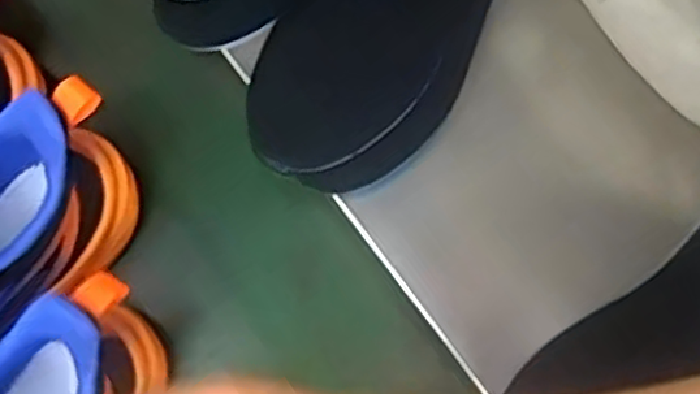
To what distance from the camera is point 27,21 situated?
506mm

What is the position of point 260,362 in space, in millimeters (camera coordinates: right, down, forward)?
(-49, 90, 474)

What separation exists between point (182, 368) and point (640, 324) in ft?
0.81

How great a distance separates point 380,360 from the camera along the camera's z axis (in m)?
0.47

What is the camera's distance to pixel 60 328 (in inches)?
14.75

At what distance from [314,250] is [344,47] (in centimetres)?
11.6

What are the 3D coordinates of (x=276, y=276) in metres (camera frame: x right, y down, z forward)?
(-0.041, 0.044, 0.484)

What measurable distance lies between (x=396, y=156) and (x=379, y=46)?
0.06 meters

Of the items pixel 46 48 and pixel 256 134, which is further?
pixel 46 48

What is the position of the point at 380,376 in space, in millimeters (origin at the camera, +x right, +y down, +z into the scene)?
(17, 97, 471)

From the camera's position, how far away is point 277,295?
0.48 metres

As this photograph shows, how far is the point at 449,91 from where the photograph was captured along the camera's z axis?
1.540 feet

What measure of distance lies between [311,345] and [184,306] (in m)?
0.07

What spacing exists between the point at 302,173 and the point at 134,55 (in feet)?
0.44

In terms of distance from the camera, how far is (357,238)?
487mm

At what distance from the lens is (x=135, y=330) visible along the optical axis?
44.3 cm

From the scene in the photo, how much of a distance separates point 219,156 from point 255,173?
2.4 centimetres

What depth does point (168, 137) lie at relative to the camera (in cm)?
49.6

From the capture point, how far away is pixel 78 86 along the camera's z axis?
394mm
